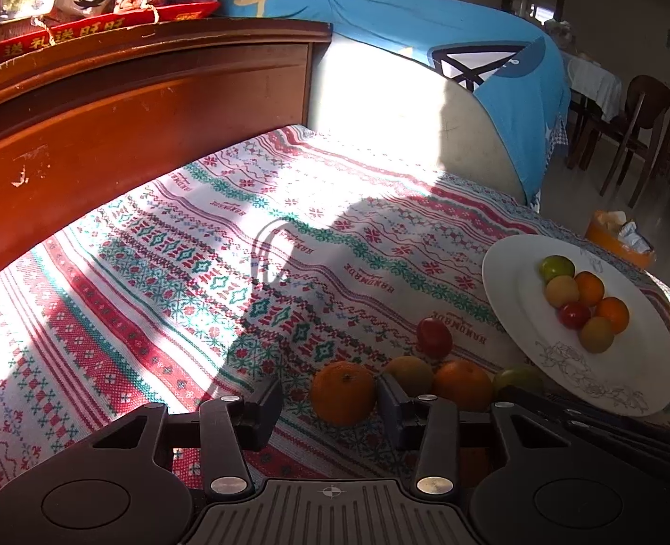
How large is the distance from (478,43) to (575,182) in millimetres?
1853

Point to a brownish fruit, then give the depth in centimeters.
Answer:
(409, 375), 16.4 centimeters

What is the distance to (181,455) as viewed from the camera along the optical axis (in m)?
0.132

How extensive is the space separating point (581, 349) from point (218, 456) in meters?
0.247

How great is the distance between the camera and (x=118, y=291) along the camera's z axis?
203 millimetres

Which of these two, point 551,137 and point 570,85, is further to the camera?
point 570,85

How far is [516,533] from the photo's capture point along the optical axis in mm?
40

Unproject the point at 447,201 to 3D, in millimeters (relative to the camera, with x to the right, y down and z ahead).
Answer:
(117, -75, 350)

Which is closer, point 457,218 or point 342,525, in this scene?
point 342,525

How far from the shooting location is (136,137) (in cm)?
27.0

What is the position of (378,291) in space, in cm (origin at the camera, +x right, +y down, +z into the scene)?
(2.9, 1.2, 23.3)

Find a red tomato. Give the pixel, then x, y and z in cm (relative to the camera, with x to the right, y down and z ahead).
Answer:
(435,337), at (5.8, 3.7, 19.4)

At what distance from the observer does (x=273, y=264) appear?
240 mm

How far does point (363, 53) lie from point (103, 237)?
370 mm

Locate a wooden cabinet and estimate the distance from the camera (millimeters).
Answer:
(134,114), 255 millimeters

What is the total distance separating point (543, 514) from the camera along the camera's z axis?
0.043m

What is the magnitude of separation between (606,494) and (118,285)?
0.261 meters

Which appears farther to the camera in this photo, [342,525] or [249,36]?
[249,36]

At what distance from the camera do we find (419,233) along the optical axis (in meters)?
0.298

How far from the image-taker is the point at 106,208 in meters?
0.256

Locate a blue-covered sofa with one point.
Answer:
[450, 67]
